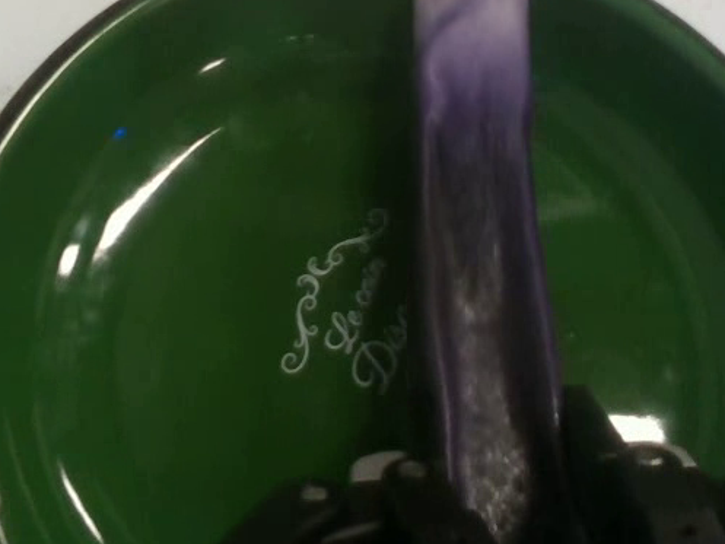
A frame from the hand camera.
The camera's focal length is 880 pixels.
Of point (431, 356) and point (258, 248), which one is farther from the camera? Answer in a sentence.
When point (258, 248) and point (431, 356) are compared by camera distance, the farther is point (258, 248).
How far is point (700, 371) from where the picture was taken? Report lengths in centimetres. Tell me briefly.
The picture puts point (700, 371) at a depth of 23.8 centimeters.
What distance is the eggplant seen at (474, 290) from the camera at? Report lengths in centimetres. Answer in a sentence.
From the viewpoint of this photo, the eggplant seen at (474, 290) is 18.5 centimeters away.
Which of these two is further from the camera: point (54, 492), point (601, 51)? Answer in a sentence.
Of point (54, 492) and point (601, 51), the camera is farther from point (601, 51).
